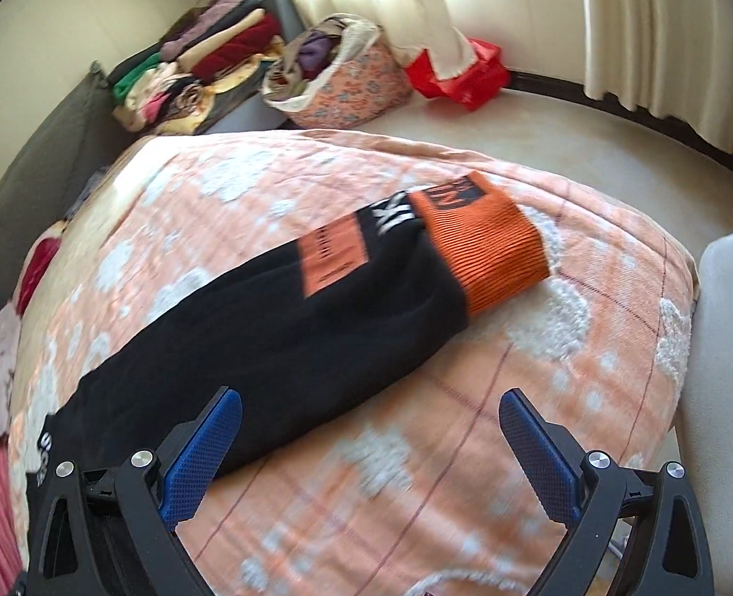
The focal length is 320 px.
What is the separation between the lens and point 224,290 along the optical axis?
206mm

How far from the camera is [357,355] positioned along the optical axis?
5.95 inches

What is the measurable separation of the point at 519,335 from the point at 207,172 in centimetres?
40.3

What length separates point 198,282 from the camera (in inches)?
8.96

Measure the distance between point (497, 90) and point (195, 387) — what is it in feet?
4.55

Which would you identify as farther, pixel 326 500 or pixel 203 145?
pixel 203 145

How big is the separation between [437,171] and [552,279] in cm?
10.8

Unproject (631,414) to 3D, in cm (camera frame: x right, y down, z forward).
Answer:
(11.8, 5.1, 9.8)

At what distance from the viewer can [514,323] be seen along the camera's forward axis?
0.463 ft

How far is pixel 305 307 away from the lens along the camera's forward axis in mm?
178

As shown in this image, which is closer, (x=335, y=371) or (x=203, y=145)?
(x=335, y=371)

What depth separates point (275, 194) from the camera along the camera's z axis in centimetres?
25.0

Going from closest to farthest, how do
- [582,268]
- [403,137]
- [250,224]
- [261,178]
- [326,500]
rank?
[326,500] < [582,268] < [250,224] < [261,178] < [403,137]

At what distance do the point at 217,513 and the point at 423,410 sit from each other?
0.12 metres

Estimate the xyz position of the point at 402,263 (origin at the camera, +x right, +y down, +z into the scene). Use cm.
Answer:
(1.9, -1.8, 16.5)

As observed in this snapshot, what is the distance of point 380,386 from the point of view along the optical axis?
0.14 meters

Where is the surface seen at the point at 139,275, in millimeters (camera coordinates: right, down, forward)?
(-259, -27, 297)

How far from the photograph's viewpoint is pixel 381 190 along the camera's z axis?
0.21 m

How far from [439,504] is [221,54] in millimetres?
1729

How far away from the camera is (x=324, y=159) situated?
25.2 cm

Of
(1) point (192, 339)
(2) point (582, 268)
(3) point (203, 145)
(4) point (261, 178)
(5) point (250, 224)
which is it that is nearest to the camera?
(2) point (582, 268)

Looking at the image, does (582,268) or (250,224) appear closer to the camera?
(582,268)

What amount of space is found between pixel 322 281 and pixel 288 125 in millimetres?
1547
